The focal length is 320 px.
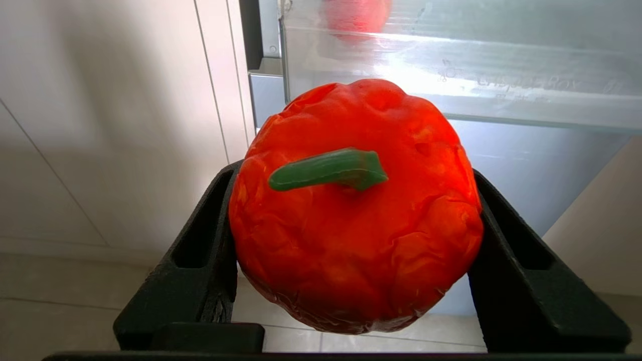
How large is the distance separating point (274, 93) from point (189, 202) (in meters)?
0.469

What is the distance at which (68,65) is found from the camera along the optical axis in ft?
1.955

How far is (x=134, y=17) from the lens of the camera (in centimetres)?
52.7

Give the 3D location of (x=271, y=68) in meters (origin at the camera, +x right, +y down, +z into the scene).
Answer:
(-0.079, -0.179, 0.515)

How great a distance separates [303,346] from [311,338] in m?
0.033

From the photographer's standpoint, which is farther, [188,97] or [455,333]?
[455,333]

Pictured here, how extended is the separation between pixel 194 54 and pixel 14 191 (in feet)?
2.344

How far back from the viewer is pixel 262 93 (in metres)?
0.517

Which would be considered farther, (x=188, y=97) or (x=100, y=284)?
(x=100, y=284)

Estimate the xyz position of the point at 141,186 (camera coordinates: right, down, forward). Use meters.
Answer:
(-0.451, 0.013, 0.812)

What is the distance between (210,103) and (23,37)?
32.4 centimetres

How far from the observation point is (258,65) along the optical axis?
0.568 metres

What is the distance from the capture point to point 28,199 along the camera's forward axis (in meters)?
0.887

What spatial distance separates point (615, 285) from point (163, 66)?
148.9 cm

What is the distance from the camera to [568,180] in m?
0.607

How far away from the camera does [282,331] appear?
975 mm

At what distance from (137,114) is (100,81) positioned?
0.084 meters

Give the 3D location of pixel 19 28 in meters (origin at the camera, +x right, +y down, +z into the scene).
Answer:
(-0.514, -0.261, 0.554)

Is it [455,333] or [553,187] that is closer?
[553,187]

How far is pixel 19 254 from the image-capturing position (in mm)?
1106

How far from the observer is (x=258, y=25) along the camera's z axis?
1.729 feet
